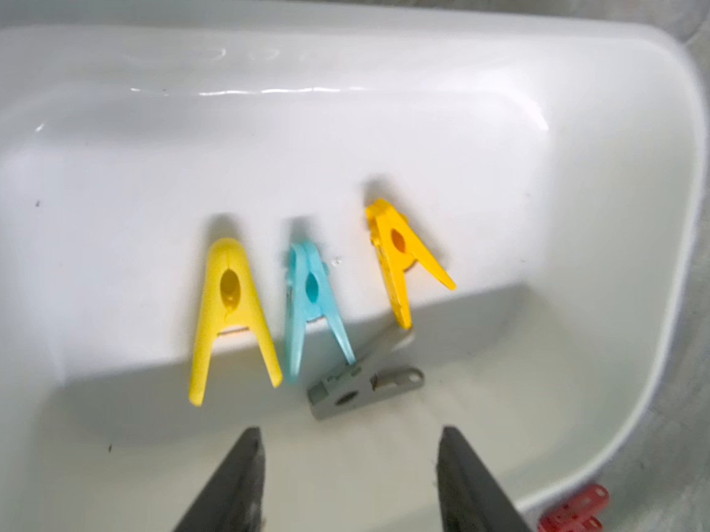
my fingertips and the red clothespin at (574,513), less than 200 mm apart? No
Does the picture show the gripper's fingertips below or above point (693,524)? Above
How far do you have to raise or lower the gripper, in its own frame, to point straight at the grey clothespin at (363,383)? 66 mm down
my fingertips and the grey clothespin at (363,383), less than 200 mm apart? Yes
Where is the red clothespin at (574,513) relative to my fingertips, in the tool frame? 156 mm right / 217 mm down / 104 mm forward
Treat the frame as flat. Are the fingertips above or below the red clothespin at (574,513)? Above
